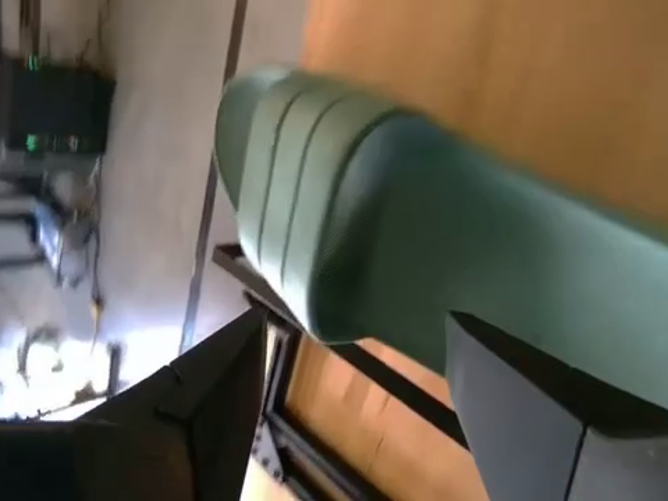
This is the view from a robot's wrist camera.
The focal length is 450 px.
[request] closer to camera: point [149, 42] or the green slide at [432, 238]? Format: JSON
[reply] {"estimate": "green slide at [432, 238]"}
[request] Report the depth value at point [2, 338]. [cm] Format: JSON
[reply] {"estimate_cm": 397.0}
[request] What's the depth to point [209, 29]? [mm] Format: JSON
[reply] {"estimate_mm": 1978}
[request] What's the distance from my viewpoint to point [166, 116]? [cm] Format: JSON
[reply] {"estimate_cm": 225.8}
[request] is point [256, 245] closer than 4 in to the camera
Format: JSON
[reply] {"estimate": false}
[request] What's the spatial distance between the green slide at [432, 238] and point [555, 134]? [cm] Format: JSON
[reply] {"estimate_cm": 17.8}
